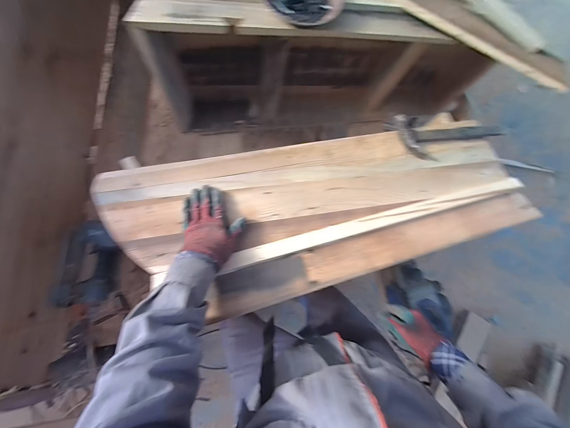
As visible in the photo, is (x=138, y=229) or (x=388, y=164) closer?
(x=138, y=229)

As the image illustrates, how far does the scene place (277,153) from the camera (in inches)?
22.96

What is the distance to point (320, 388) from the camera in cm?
30.5

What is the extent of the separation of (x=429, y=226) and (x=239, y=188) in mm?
466

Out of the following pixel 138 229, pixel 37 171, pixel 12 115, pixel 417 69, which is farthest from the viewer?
pixel 417 69

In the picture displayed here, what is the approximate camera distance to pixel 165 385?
289mm

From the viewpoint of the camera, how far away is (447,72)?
819mm

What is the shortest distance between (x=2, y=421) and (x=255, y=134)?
176.5 centimetres

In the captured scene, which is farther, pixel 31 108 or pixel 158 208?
pixel 31 108

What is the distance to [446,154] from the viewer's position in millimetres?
650

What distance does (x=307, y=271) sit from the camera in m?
0.513

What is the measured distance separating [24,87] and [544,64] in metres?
1.250

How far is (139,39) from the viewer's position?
19.04 inches

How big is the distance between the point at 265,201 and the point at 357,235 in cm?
22.4

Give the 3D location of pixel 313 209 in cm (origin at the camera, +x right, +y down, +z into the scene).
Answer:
(6.7, -1.0, 56.4)

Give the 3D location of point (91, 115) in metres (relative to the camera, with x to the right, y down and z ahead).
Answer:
(-0.653, -0.331, 0.808)

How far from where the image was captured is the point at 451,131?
667 mm

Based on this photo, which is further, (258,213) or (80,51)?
(80,51)

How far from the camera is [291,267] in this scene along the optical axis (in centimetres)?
50.6

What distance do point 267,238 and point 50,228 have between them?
68.0cm

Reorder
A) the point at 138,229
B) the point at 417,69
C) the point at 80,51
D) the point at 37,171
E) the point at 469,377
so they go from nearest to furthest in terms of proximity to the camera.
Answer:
the point at 469,377
the point at 138,229
the point at 37,171
the point at 80,51
the point at 417,69

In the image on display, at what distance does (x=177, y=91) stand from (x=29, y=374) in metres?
0.920

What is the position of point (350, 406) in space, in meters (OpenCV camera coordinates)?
(0.071, 0.209, 0.260)
